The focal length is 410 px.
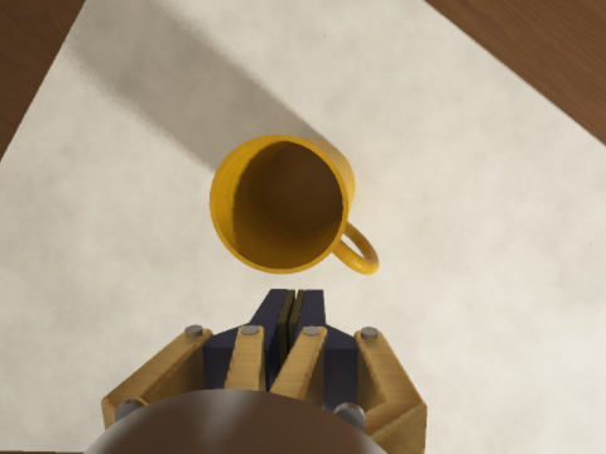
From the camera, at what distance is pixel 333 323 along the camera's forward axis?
36.2cm

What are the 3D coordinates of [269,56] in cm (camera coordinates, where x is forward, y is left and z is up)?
(32.6, 2.6, 13.5)

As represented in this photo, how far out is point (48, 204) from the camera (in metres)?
0.382

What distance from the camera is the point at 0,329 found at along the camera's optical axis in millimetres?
417

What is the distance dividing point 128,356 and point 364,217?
260 mm

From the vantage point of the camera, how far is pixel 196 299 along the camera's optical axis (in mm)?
378

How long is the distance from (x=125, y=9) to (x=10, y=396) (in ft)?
1.267

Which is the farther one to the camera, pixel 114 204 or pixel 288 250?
pixel 114 204

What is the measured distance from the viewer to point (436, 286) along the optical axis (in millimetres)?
340

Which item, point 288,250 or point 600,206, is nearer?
point 288,250

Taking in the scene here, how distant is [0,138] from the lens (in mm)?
1222

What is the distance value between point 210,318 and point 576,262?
31.7cm

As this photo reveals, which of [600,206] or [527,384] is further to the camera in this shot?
[527,384]

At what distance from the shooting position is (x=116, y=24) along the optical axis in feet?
1.118

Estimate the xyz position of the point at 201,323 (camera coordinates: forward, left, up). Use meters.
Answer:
(0.382, 0.092, -0.088)

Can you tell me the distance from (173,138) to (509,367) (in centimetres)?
34.9

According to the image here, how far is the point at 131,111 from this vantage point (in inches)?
13.90
